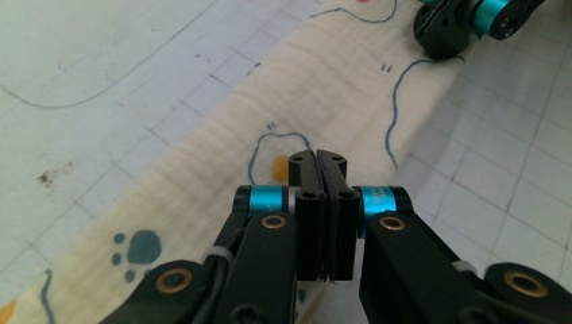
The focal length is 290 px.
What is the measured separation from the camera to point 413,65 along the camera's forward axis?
0.132 m

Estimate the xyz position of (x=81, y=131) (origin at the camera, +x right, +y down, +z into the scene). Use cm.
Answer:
(-8.9, -1.3, 12.6)

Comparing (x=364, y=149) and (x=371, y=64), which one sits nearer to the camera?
(x=364, y=149)

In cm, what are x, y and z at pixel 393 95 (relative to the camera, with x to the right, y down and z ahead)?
(4.6, -2.9, 12.6)

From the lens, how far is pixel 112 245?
0.077m

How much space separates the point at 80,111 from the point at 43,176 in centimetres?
3.2

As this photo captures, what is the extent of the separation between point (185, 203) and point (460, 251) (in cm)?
10.4

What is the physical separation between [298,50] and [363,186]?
2.92 inches

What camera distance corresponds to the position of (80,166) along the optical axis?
11.9cm

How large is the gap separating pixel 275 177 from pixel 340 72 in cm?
5.6

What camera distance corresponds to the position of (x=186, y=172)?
0.102 m

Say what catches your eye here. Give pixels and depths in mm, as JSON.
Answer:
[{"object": "cloth", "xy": [203, 182], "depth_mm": 94}]

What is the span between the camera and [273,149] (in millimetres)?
99

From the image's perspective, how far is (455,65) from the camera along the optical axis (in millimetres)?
134

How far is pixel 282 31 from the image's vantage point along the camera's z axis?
15.8cm

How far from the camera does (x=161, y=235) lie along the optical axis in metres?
0.083

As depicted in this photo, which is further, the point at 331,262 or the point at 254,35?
the point at 254,35

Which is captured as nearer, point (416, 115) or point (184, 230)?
point (184, 230)
